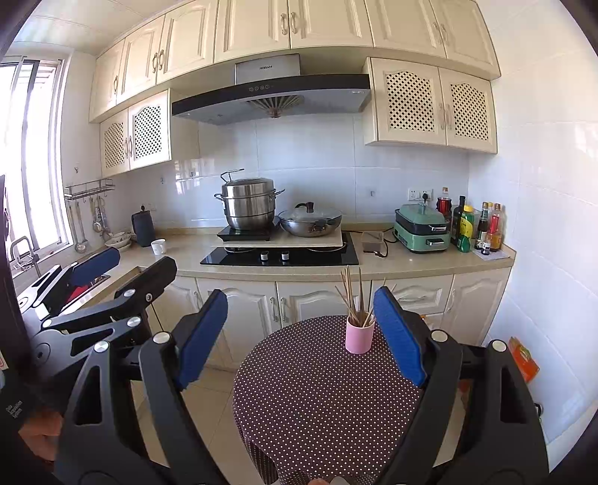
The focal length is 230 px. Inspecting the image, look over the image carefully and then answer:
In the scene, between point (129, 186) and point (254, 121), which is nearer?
point (254, 121)

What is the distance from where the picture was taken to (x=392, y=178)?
1.314 metres

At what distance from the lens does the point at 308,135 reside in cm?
130.3

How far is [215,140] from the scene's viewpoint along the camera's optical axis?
1.367 meters

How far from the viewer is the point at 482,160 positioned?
1039mm

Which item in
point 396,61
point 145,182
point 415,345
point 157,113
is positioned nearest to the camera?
point 415,345

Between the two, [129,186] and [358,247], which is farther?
[129,186]

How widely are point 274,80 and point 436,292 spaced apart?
114.5cm

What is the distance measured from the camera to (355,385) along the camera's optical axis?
48.0 centimetres

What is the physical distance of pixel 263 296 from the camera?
0.989 metres

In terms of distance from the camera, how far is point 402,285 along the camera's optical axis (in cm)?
89.6

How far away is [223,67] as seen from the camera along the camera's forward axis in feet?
2.886

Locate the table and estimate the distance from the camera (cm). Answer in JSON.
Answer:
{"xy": [318, 396], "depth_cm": 45.9}

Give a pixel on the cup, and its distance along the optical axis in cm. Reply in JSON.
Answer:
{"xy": [360, 336], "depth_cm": 56.8}

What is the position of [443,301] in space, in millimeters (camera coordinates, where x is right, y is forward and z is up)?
(672, 900, -337)

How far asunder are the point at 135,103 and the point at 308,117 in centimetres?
113.6

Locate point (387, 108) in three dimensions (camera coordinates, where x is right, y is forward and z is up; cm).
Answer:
(40.9, 91.8, 57.1)

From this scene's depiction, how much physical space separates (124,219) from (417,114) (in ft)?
6.933

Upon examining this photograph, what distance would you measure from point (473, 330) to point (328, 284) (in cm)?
92.8
